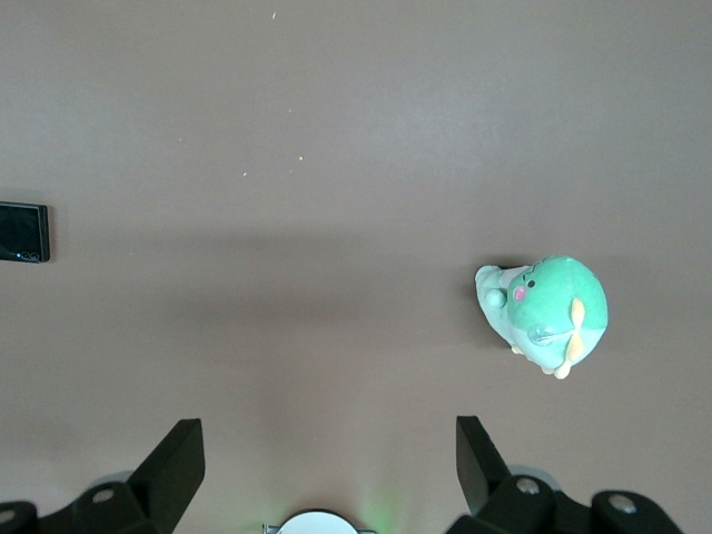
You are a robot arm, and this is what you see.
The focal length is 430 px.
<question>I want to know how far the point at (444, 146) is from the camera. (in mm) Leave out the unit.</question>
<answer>574</answer>
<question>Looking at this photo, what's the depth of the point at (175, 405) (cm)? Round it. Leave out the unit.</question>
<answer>67</answer>
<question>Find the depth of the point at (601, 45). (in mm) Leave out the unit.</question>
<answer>541</answer>
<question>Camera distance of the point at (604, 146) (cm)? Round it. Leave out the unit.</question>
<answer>57</answer>
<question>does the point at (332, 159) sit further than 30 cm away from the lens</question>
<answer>Yes</answer>
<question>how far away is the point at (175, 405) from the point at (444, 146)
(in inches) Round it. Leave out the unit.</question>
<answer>22</answer>
